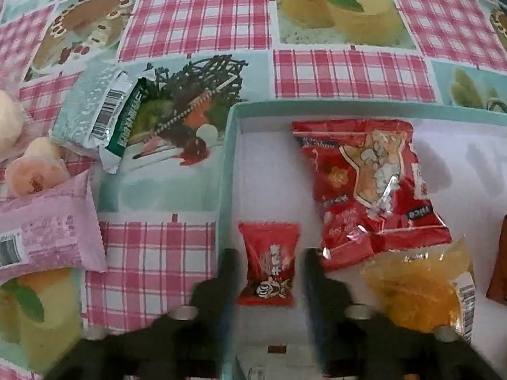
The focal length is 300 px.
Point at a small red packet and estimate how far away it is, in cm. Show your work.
Position in the image: (270, 243)
Opposite edges: (268, 305), (269, 222)
Apparent span = sqrt((269 - 268)^2 + (305 - 222)^2) = 83 px
Real span ≈ 3.7 cm
Distance = focal length * real span / apparent span = 300 * 3.7 / 83 = 13.4 cm
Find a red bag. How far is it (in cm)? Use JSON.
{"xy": [371, 193], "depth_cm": 12.4}
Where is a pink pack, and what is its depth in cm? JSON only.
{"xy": [46, 230], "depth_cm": 13.0}
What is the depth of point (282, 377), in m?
0.120
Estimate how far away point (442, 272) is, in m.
0.119
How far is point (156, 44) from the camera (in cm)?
20.4
